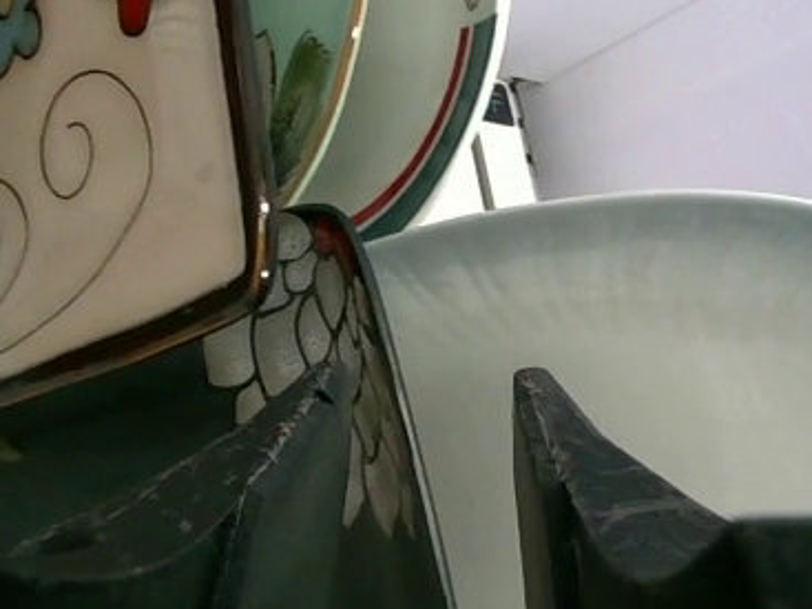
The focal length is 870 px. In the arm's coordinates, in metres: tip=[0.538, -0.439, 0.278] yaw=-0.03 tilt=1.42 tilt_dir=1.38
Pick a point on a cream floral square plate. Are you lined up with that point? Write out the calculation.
Cream floral square plate: at (7, 1)
Where the gripper would land if lowered vertically: (37, 513)
Error right in the picture ≈ -0.062 m
Error up in the picture ≈ 0.101 m
Picture right, in the arm's axes = (cos(yaw), sin(yaw)) = (cos(-0.03), sin(-0.03)) = (1.000, -0.030)
Picture up, in the arm's axes = (-sin(yaw), cos(yaw)) = (0.030, 1.000)
Move = error right × picture right + error up × picture up = -0.062 × (1.000, -0.030) + 0.101 × (0.030, 1.000) = (-0.059, 0.103) m
Goal = tip + move = (0.538, -0.439) + (-0.059, 0.103) = (0.479, -0.336) m
Distance to move = √((-0.059)² + 0.103²) = 0.119 m
Lined up (within 0.02 m)? 0.119 ≥ 0.02, so no
